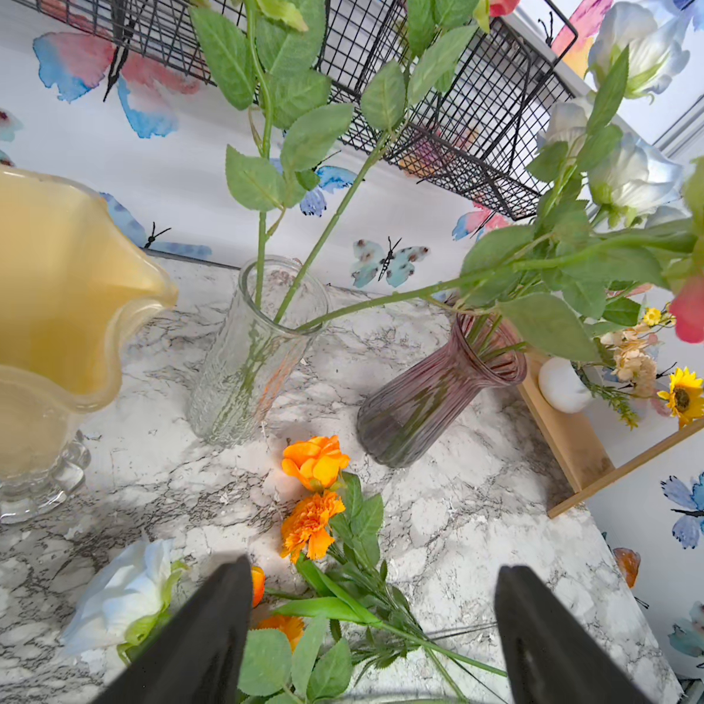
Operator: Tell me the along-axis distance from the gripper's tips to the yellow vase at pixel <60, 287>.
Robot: Something like 16.1 cm.
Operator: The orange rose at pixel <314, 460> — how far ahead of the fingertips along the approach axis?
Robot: Around 26.3 cm to go.
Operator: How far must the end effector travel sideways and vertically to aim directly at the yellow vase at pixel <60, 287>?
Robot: Correction is 18.3 cm left and 1.9 cm up.
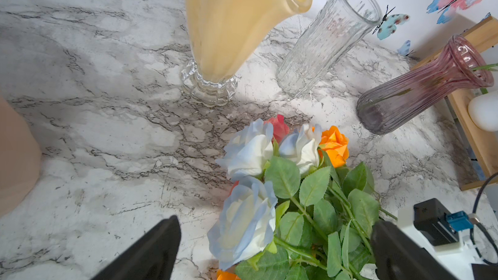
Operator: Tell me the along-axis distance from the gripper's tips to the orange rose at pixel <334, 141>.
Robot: Something like 18.0 cm.
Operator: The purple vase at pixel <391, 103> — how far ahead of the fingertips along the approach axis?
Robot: Around 31.0 cm to go.
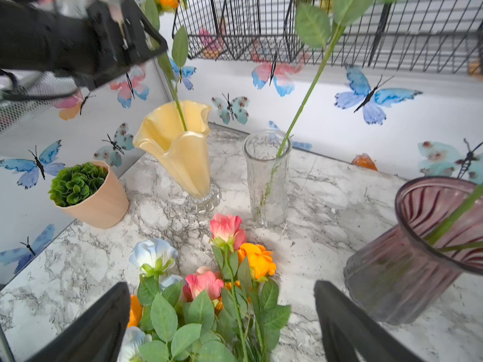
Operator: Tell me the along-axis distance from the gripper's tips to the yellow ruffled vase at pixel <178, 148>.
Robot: Something like 25.3 cm.
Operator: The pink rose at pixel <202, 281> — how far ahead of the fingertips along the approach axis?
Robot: Around 15.8 cm to go.
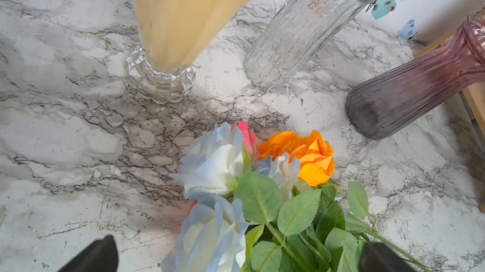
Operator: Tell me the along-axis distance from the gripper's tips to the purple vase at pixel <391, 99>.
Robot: Something like 30.7 cm.
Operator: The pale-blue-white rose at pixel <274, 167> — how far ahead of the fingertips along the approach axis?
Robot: Around 13.1 cm to go.
